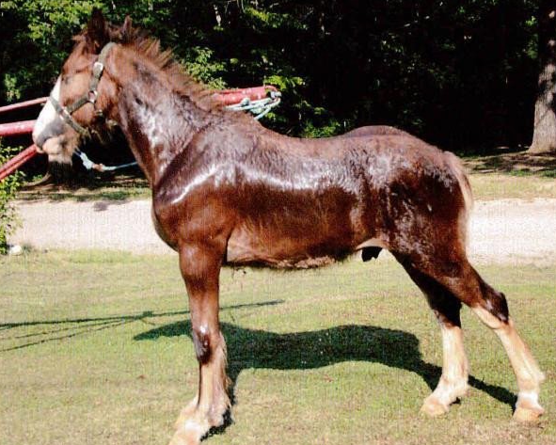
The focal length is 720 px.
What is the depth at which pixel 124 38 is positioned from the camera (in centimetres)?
564

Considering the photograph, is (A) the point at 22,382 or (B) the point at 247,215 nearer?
(B) the point at 247,215

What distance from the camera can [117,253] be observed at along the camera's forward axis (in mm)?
15834

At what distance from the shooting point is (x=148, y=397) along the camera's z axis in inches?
247

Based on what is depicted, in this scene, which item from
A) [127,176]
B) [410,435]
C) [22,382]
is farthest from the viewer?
[127,176]

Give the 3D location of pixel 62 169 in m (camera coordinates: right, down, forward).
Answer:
(-1.86, -0.46, 6.24)

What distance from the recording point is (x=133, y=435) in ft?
17.9

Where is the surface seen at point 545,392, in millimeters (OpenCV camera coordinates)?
(2186, 1393, 5891)

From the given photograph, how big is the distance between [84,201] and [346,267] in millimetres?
12445

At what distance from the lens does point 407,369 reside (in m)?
6.75

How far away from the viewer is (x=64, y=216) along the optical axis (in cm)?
2059

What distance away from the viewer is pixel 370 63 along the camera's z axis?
112 ft

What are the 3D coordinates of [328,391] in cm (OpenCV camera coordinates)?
(43, 145, 617)

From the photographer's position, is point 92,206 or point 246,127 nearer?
point 246,127

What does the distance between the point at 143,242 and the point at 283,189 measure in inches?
477

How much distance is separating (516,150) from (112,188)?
17.2 m

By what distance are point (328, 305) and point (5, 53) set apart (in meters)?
23.2

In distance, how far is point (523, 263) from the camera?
12685mm

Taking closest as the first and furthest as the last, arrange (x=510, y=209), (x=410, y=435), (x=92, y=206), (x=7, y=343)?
(x=410, y=435), (x=7, y=343), (x=510, y=209), (x=92, y=206)

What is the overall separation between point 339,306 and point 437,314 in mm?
3428

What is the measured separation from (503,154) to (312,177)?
25171 mm

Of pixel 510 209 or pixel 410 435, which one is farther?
pixel 510 209

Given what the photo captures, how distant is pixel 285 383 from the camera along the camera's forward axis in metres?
6.44
